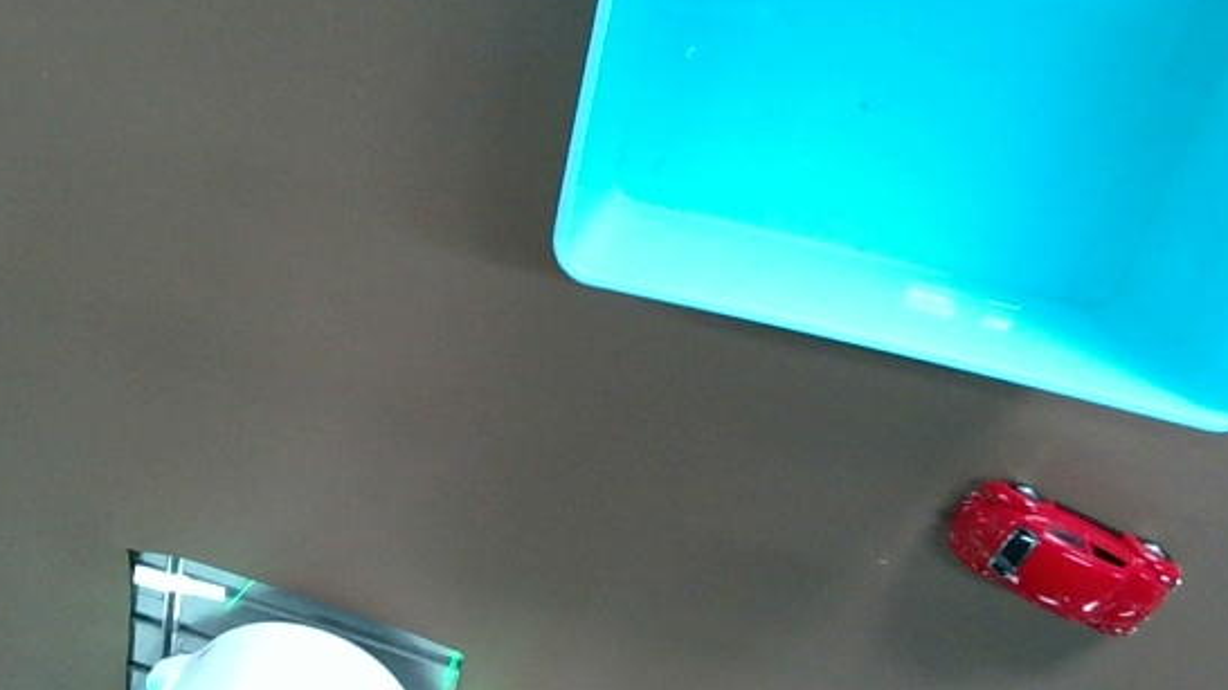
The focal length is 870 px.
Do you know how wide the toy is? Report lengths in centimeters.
4.7
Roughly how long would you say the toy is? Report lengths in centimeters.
10.1
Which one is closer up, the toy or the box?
box
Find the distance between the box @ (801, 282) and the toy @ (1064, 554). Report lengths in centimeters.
18.3
